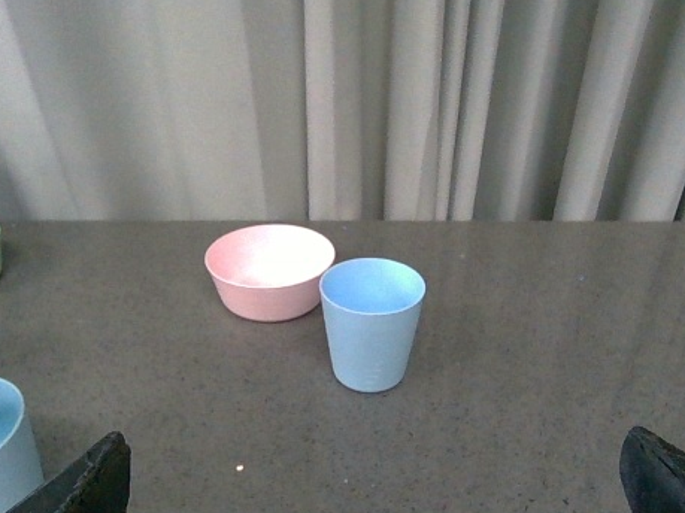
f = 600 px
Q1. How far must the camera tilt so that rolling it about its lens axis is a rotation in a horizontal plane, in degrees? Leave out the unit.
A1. 62

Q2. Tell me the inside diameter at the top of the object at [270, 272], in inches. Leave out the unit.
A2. 4.5

